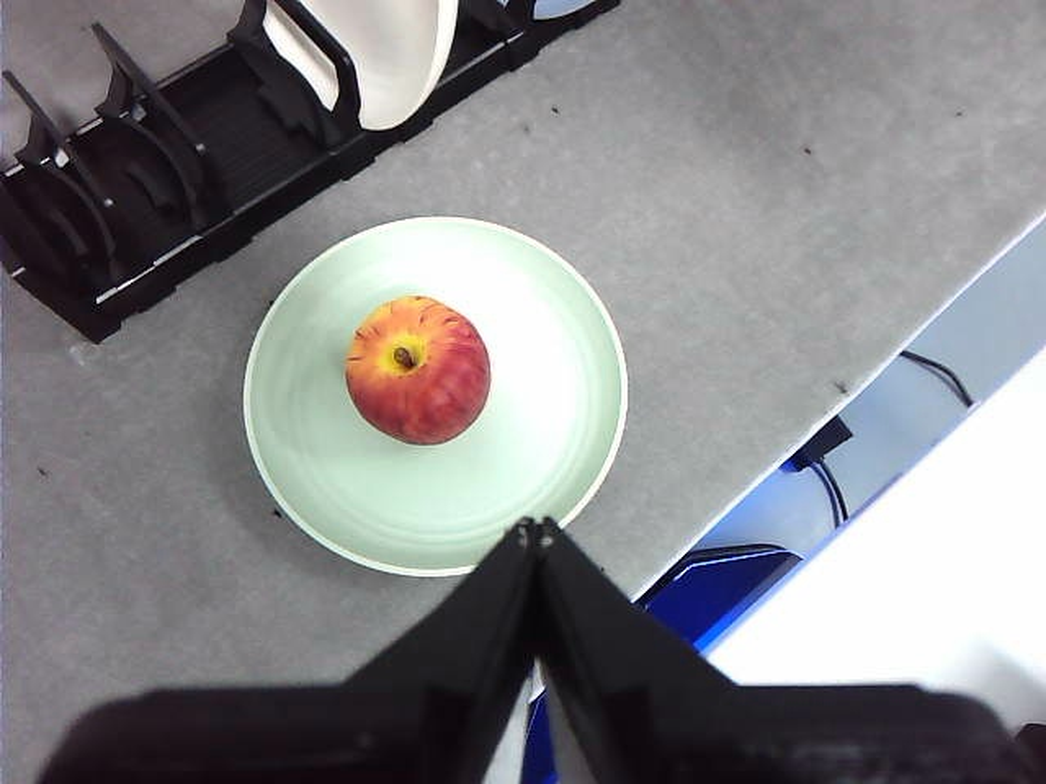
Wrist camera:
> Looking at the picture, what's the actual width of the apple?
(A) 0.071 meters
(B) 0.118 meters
A
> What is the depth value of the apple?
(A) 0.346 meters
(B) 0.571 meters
A
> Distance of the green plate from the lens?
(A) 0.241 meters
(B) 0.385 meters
B
